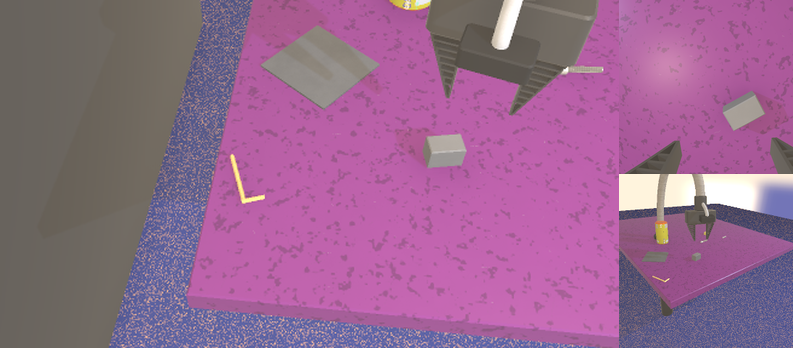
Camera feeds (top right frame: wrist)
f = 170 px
Operator: What advance is still needed to bring the fingertips level with the block at [743, 110] (m)?
Robot: 0.069
Operator: Side of the block at [743, 110] with respect to the end effector: left or right?
Robot: right
